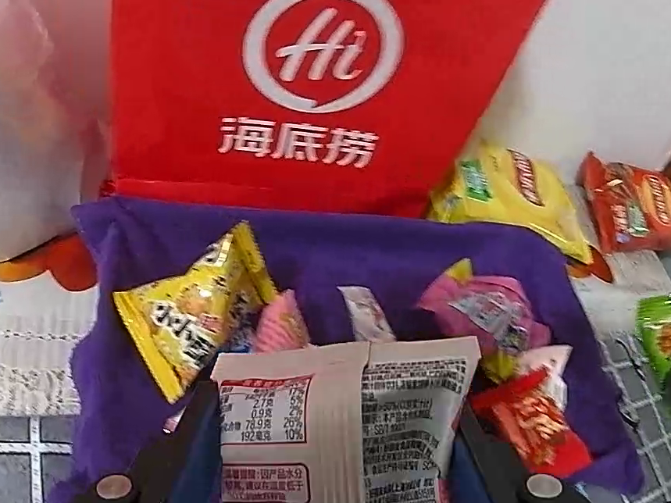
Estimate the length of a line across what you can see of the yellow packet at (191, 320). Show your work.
True size ≈ 8.4 cm
Edges: (137, 351), (270, 277)
Size in the image = √((270 - 137)² + (351 - 277)²) = 152 px
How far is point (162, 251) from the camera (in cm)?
29.9
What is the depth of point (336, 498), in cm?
9.4
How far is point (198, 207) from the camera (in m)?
0.31
